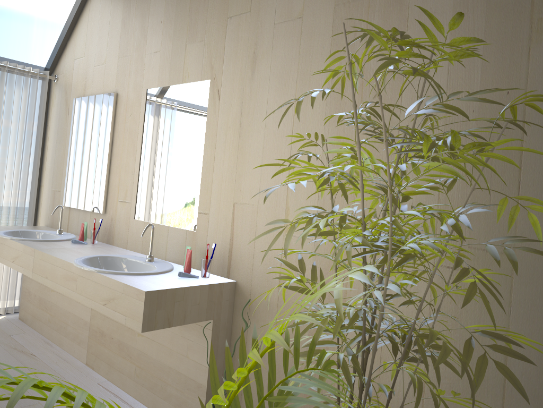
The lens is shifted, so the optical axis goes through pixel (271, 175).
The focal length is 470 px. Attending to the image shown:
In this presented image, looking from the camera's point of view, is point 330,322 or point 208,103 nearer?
point 330,322

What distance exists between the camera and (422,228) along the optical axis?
175 centimetres

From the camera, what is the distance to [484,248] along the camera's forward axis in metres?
1.59

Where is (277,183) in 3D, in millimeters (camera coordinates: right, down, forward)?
(29, 37, 2254)

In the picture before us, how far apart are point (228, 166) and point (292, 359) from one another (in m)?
1.02

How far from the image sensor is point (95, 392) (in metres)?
2.71

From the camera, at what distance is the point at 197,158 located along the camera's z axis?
106 inches

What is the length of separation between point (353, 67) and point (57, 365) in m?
2.80

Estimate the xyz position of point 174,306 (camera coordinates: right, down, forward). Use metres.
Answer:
(-0.44, 0.59, 2.11)

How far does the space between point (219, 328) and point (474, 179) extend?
1649 mm

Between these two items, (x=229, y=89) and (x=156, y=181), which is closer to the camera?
(x=229, y=89)

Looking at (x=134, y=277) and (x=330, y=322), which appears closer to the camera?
(x=330, y=322)

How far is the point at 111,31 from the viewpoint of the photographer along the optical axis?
11.5 ft

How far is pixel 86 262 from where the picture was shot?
2.59 meters

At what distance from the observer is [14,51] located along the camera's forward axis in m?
12.7

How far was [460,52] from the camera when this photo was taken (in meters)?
1.20

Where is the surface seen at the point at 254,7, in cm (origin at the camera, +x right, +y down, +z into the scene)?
(-9, -88, 247)

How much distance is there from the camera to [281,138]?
226cm

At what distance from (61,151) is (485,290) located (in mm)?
3466

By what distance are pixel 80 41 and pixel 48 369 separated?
2.49 m

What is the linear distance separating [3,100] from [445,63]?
349cm

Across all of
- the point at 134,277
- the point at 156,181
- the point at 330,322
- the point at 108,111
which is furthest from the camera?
the point at 108,111

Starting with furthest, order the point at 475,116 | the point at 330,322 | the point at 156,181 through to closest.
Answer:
the point at 156,181 → the point at 475,116 → the point at 330,322
